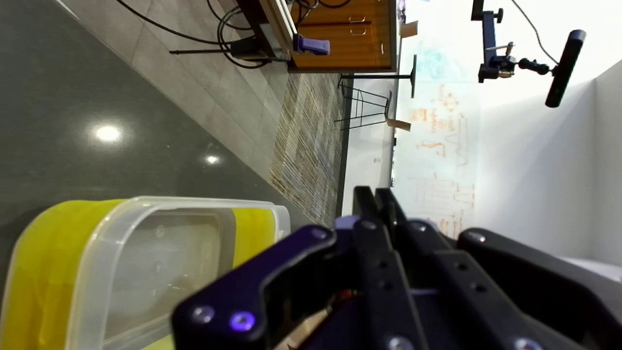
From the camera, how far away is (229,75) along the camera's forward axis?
6.793 ft

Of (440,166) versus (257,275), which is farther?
(440,166)

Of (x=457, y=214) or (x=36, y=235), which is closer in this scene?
(x=36, y=235)

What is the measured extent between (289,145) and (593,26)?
12.647 ft

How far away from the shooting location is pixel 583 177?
4.524 metres

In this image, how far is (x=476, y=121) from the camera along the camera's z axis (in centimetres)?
489.0

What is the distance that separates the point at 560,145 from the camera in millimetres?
4591

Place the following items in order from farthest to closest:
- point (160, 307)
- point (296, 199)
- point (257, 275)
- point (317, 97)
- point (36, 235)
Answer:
point (317, 97) > point (296, 199) > point (160, 307) > point (36, 235) > point (257, 275)

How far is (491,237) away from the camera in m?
0.117

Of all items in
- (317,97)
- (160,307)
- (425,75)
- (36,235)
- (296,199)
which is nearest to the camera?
(36,235)

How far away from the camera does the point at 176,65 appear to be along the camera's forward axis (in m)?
1.600

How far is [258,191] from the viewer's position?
0.457m

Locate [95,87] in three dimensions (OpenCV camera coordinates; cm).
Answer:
(-12.9, -5.3, 21.3)

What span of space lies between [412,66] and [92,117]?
528.3 centimetres

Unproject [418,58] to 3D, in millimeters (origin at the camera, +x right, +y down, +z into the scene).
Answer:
(1513, -1653, 5059)

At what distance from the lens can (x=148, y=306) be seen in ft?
0.878

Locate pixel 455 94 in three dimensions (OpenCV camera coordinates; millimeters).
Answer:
(1999, -1118, 4948)

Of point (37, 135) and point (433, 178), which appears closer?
point (37, 135)

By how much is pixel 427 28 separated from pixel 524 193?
259.8 cm

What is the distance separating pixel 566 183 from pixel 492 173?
86.4 centimetres

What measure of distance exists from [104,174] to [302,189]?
3532 mm

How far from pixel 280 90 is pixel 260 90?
1.347 ft

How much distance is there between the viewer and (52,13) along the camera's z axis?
0.603ft
